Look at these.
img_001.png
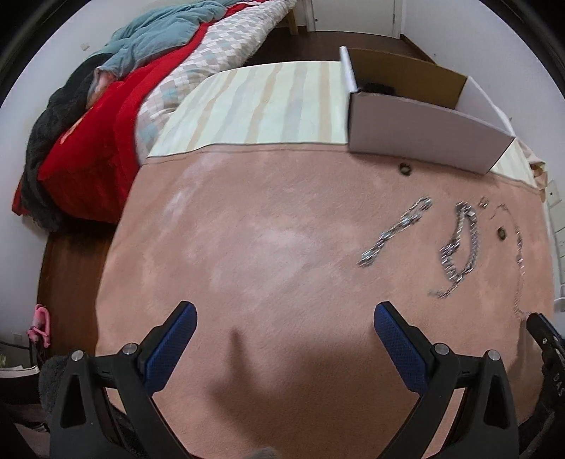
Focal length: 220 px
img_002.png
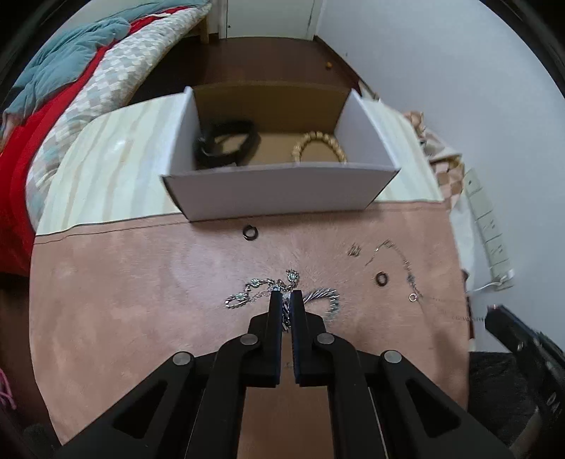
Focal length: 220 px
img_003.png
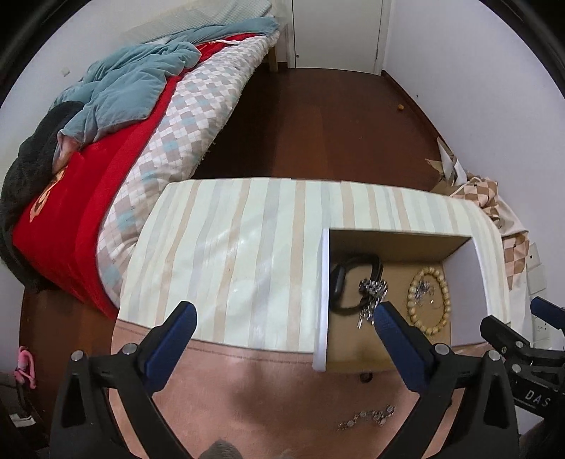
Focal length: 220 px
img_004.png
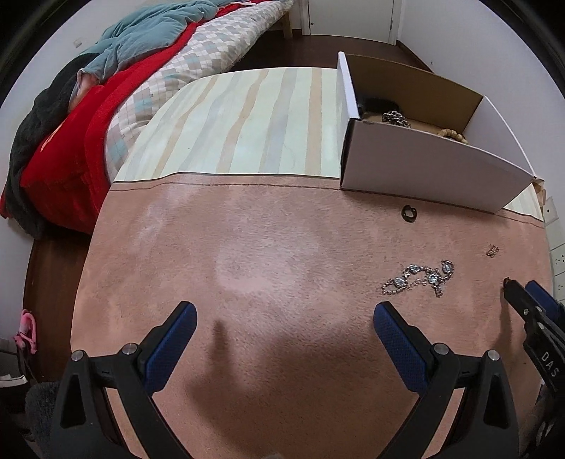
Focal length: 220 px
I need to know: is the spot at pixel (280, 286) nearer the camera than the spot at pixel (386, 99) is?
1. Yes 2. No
1
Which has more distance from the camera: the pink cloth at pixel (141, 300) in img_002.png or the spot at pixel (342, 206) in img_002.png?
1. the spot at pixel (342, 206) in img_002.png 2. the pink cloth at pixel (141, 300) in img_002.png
1
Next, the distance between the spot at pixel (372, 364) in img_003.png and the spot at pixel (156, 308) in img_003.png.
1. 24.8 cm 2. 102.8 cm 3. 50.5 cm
1
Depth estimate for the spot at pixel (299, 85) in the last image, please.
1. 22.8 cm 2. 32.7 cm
1
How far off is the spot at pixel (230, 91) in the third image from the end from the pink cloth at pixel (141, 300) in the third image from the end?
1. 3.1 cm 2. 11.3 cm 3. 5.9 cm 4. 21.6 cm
4
